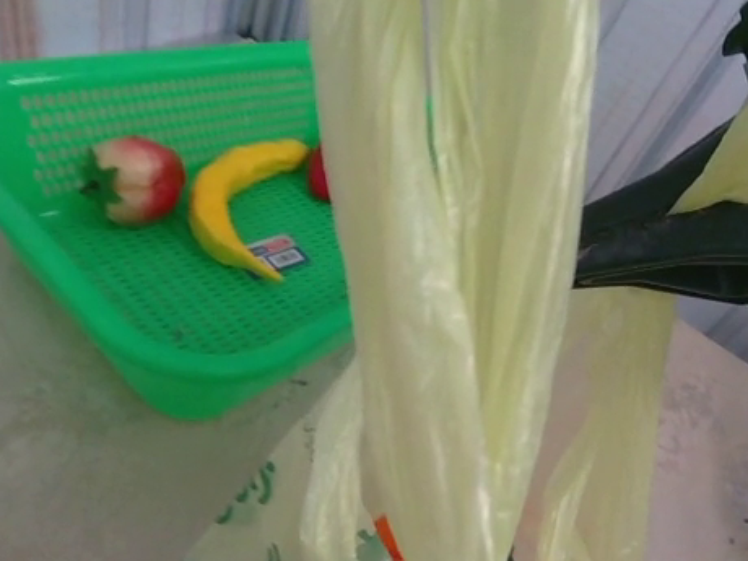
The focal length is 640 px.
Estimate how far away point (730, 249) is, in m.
0.12
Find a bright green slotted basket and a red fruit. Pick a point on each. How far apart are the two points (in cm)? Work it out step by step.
Bright green slotted basket: pixel (199, 334), depth ≈ 41.8 cm
Red fruit: pixel (134, 176), depth ≈ 42.0 cm
Gap in the image plane ≈ 11.5 cm
Depth gap = 42.0 - 41.8 = 0.2 cm
Distance = √(gap in the image plane² + depth gap²) = √(11.5² + 0.2²) = 11.5 cm
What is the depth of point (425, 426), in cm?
9.3
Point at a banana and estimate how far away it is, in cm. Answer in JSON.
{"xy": [246, 165], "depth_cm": 50.9}
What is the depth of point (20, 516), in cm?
31.0
